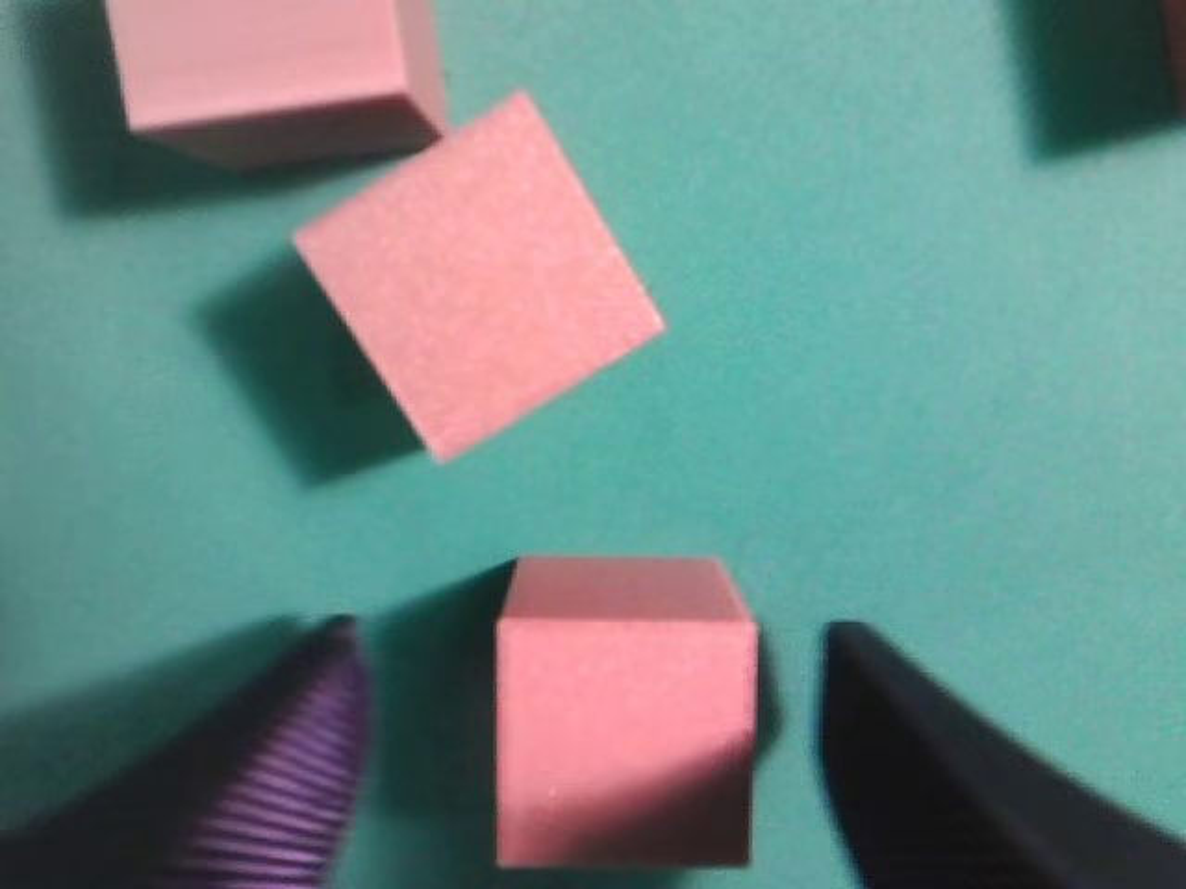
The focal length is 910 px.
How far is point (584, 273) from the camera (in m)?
0.099
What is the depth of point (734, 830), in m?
0.107
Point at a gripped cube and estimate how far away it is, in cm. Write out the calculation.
Pixel: (627, 656)
Edge pixels: (497, 712), (755, 712)
Apparent size = 755 − 497 = 258 px
Actual size ≈ 3.0 cm
Distance from the camera = focal length × actual size / apparent size = 910 × 3.0 / 258 = 10.6 cm
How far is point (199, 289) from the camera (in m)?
0.130
